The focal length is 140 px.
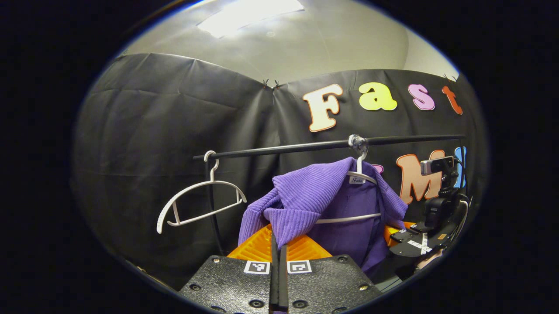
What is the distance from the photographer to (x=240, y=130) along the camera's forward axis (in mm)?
743

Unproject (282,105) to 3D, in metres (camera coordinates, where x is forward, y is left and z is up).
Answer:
(1.021, -0.029, 0.478)

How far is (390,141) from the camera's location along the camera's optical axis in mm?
239

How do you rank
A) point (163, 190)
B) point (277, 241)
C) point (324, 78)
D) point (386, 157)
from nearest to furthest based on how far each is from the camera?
point (277, 241) < point (163, 190) < point (386, 157) < point (324, 78)

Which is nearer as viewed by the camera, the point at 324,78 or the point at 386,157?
the point at 386,157

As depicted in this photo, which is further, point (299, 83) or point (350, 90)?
point (299, 83)

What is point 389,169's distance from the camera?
527 mm

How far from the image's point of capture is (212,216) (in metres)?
0.327

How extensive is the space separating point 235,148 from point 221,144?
8.5cm

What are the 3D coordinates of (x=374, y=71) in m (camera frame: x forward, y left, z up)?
(0.596, -0.657, 0.684)

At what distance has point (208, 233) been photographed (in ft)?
1.662

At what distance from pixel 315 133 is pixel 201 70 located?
0.827 meters

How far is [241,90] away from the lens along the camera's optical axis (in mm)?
798

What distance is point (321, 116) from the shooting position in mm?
802

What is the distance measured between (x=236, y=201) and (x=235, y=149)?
11.79 inches

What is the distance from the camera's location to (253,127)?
823mm

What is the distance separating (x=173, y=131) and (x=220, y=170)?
0.979 ft
